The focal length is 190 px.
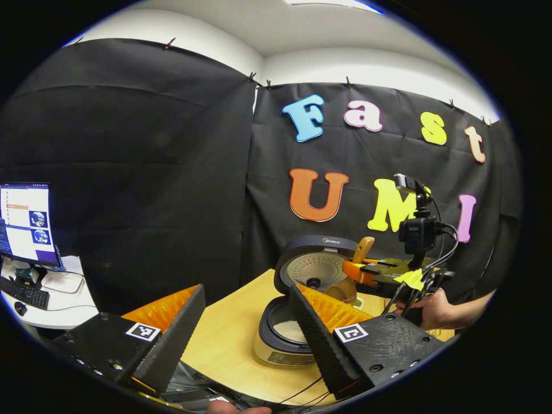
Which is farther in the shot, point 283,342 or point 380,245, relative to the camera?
point 380,245

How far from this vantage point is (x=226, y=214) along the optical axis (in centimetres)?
98.3

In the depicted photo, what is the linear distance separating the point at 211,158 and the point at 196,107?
31.6cm

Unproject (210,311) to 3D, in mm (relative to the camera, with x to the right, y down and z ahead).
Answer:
(-215, 411, 508)

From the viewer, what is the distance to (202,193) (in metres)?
0.84

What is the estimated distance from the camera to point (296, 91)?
0.99m

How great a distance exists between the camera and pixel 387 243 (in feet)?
2.75

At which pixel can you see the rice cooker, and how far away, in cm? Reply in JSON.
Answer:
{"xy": [284, 344], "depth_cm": 29.6}

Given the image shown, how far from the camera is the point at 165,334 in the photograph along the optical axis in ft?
0.19

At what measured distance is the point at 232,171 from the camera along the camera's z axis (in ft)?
3.18

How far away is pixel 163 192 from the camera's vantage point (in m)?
0.68

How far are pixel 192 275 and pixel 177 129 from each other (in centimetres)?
83.4

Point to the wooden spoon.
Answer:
(344,290)

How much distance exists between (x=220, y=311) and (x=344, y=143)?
1082 millimetres

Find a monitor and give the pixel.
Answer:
(18, 221)

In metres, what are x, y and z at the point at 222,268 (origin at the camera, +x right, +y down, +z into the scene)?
(-0.312, 0.420, 1.002)

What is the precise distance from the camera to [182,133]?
0.69 meters

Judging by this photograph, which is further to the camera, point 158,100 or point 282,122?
point 282,122

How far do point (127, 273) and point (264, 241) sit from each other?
78.3 cm

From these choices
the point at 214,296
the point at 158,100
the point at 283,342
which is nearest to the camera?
the point at 283,342
